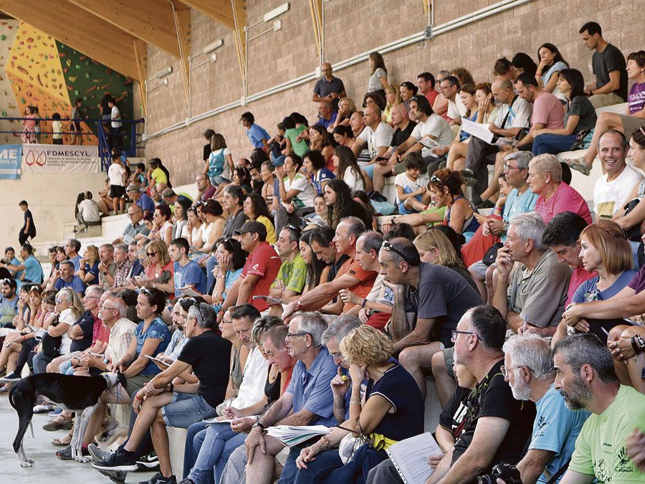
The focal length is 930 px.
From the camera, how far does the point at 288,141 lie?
11.1 meters

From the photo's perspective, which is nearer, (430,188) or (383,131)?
(430,188)

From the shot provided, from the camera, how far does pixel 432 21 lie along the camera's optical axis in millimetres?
11281

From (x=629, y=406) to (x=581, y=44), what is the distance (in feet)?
21.9

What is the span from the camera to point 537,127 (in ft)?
22.9

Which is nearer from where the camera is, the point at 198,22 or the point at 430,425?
the point at 430,425

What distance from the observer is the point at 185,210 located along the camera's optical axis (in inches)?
439

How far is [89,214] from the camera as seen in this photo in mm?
18703

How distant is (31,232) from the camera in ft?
61.1

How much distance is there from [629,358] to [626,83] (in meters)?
4.97

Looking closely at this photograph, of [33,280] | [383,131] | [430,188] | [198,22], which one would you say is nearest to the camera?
[430,188]

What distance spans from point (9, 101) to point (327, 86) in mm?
11731

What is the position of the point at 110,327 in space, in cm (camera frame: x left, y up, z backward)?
(176, -70, -766)

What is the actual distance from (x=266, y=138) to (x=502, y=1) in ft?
13.9

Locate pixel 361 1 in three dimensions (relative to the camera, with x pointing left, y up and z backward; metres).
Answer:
(-0.54, 3.34, -12.87)

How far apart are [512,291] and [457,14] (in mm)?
6754

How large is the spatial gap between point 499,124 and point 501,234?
2226 millimetres

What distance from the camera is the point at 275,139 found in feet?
39.3

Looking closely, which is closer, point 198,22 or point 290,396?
point 290,396

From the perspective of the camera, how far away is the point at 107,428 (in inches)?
296

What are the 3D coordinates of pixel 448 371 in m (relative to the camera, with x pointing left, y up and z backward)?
(-0.58, -0.60, -4.31)

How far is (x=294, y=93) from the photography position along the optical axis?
48.2 ft

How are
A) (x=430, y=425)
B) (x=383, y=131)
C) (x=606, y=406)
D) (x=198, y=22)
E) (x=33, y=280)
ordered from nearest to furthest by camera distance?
(x=606, y=406)
(x=430, y=425)
(x=383, y=131)
(x=33, y=280)
(x=198, y=22)
